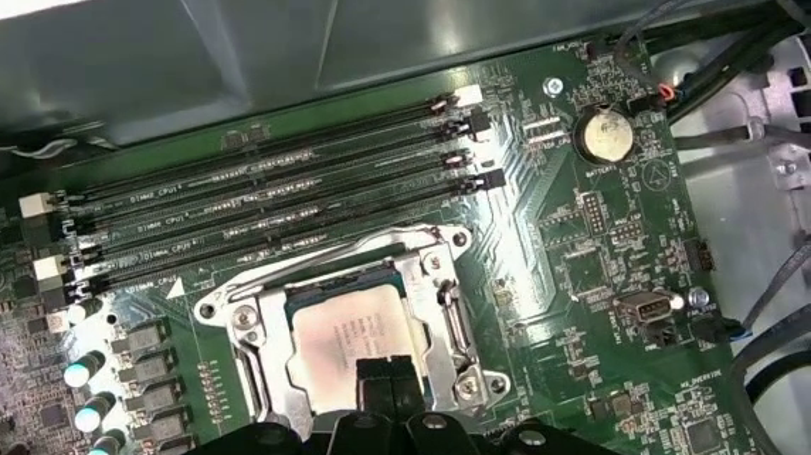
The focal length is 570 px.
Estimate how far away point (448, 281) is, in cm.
20.3
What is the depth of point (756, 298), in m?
0.237
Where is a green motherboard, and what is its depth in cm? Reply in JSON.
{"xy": [584, 285], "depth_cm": 21.5}
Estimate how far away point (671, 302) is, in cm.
20.5
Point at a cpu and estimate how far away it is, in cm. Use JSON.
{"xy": [346, 339], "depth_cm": 19.4}
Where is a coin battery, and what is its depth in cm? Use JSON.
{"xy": [599, 135], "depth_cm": 21.3}
